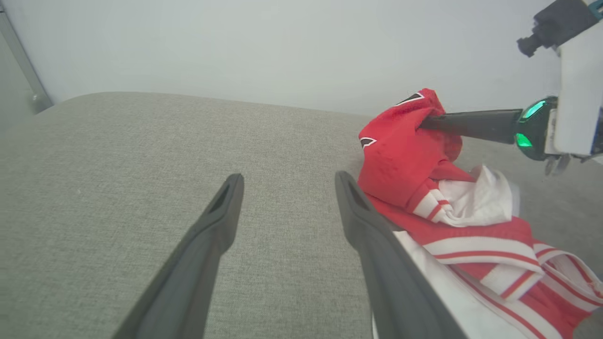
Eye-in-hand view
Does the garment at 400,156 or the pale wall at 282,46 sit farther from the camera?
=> Comparing the garment at 400,156 with the pale wall at 282,46, the object at greater depth is the pale wall.
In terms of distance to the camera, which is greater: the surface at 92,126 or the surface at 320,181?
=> Comparing the surface at 92,126 with the surface at 320,181, the object at greater depth is the surface at 92,126.
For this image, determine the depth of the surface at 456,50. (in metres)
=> The distance from the camera to the surface at 456,50 comes out to 0.522m.
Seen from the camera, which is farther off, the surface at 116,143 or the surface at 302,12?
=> Of the surface at 116,143 and the surface at 302,12, the camera is farther from the surface at 302,12.
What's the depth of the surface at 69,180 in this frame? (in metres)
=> From the viewpoint of this photo, the surface at 69,180 is 0.221m away.
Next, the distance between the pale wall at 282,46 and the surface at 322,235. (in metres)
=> The segment joining the pale wall at 282,46 and the surface at 322,235 has a length of 0.455m.
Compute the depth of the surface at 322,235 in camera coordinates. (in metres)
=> The surface at 322,235 has a depth from the camera of 0.206m.
